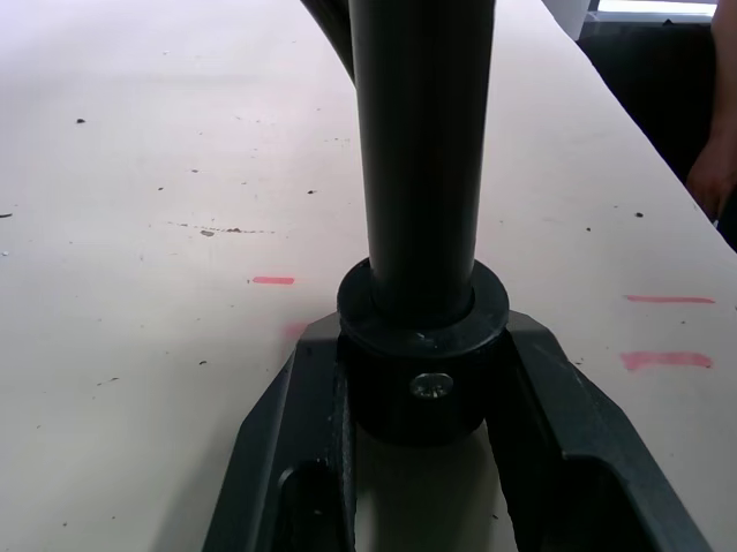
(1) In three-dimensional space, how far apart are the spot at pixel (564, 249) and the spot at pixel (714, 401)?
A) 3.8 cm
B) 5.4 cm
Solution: B
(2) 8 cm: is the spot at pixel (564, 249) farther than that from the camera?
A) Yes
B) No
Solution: A
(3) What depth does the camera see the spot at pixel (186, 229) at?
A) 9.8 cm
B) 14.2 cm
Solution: B
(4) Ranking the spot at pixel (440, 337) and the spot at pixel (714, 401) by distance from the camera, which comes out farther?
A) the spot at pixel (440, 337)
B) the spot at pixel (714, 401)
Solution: B
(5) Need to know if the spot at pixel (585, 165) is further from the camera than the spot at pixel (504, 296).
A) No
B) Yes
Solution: B
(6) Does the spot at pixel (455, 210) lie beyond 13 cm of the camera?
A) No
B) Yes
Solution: A
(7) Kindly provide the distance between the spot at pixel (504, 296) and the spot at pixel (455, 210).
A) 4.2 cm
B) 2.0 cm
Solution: B
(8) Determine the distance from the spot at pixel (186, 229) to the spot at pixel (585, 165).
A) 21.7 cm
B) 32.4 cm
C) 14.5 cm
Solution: C
